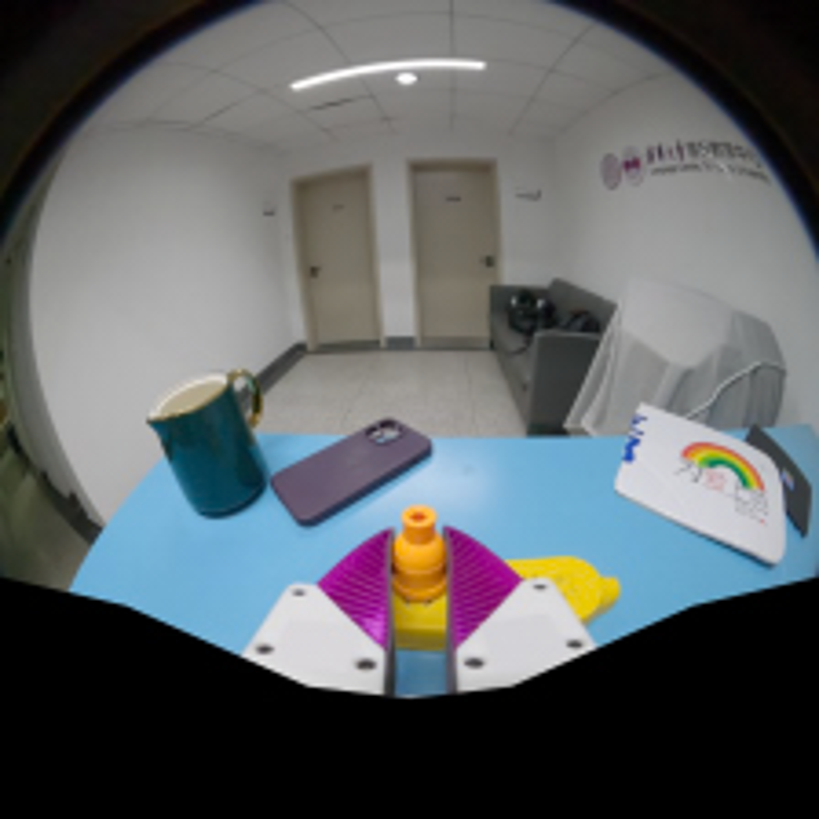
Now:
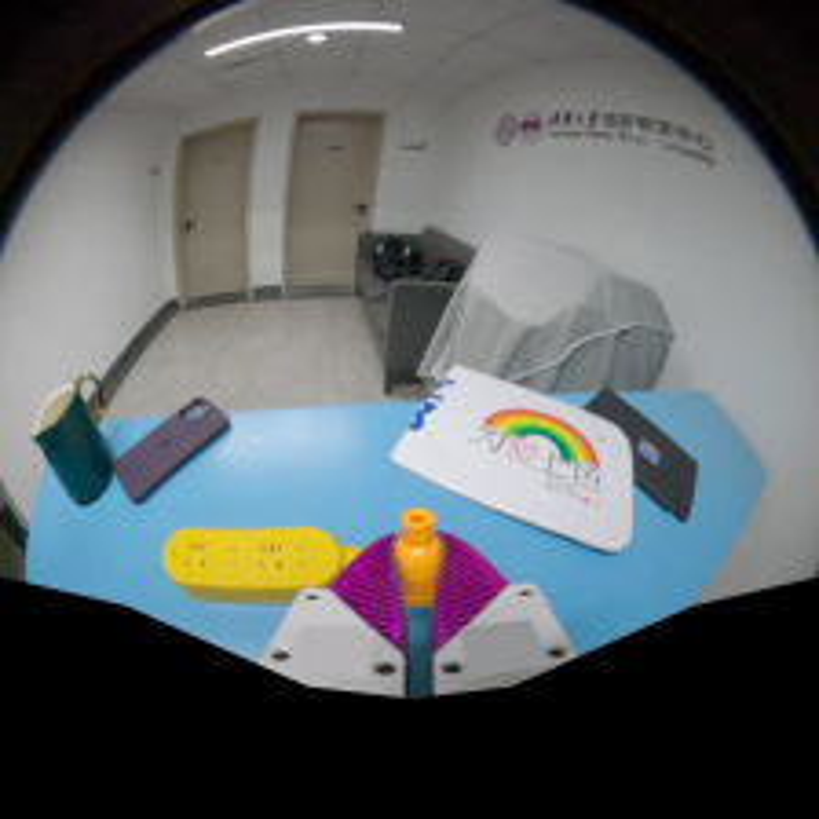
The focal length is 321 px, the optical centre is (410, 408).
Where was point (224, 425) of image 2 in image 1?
[426, 449]
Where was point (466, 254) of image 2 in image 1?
[598, 305]
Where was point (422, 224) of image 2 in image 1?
[549, 276]
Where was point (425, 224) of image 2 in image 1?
[553, 276]
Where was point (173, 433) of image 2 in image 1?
[358, 452]
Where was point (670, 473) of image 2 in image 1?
[798, 496]
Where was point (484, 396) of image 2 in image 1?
[675, 432]
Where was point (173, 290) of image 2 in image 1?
[301, 333]
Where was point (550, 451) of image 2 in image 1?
[734, 480]
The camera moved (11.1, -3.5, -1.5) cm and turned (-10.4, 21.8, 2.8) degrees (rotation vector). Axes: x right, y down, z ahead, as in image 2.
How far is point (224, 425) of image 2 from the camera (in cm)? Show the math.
Same point in image 1: (426, 449)
Lens distortion: too large to triangulate
Estimated depth ≈ 33.5 cm
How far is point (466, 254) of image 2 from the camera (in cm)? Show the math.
Same point in image 1: (598, 305)
Lens distortion: too large to triangulate
Estimated depth ≈ 208.6 cm
